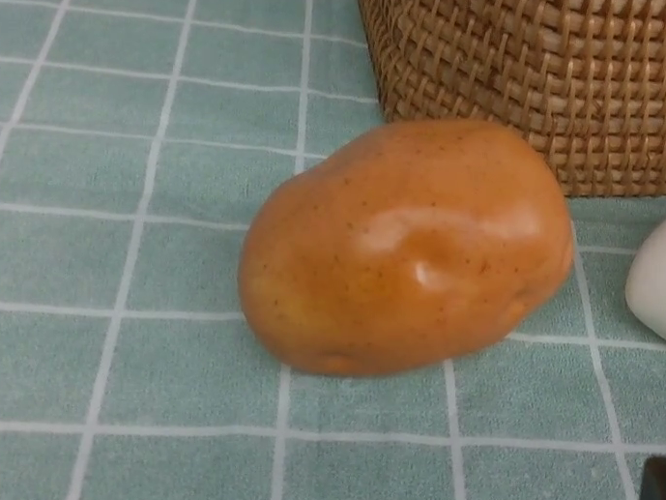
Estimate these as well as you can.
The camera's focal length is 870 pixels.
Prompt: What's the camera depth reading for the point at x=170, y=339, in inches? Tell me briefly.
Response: About 10.1 inches.

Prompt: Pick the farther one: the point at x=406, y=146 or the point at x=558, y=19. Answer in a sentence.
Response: The point at x=558, y=19 is further.

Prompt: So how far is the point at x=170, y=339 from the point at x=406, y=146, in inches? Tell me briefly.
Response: Close to 3.5 inches.

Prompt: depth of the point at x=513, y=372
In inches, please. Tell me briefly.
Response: Looks like 10.2 inches.

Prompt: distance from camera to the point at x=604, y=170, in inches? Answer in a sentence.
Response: The depth is 12.1 inches.

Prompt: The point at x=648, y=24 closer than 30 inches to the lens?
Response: Yes.

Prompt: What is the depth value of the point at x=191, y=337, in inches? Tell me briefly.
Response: Roughly 10.1 inches.

